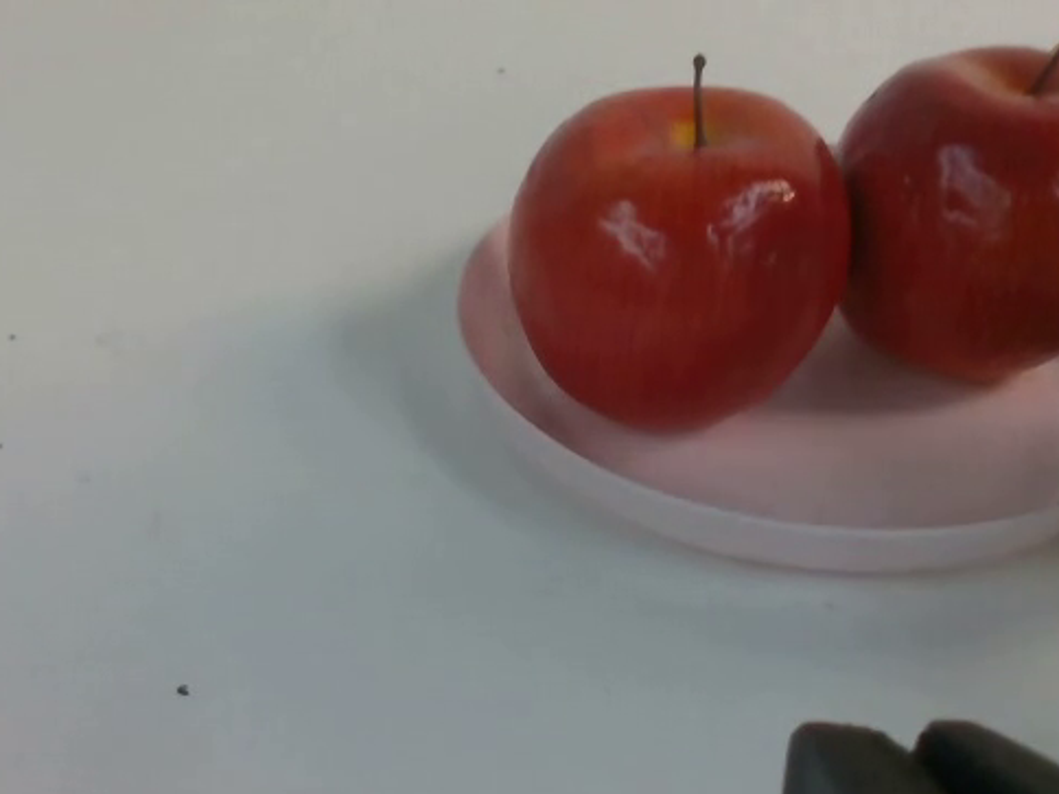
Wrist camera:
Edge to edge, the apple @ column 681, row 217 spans 0.080 m.
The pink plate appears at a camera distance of 0.327 m.
